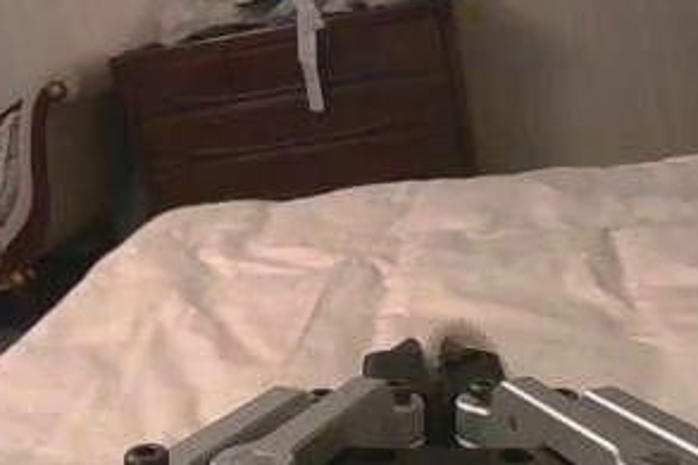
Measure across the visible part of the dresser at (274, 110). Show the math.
Actual size: about 114.8 cm
Edge pixels: (129, 131), (459, 85)
Apparent size = sqrt((459 - 129)^2 + (131 - 85)^2) = 333 px
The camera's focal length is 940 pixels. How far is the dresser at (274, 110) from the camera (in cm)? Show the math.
Depth = focal length * actual size / apparent size = 940 * 114.8 / 333 = 324.1 cm
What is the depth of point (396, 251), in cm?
131.4
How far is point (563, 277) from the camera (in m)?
1.10
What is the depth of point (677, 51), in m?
3.50
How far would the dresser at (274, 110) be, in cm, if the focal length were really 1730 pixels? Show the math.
Depth = focal length * actual size / apparent size = 1730 * 114.8 / 333 = 596.4 cm
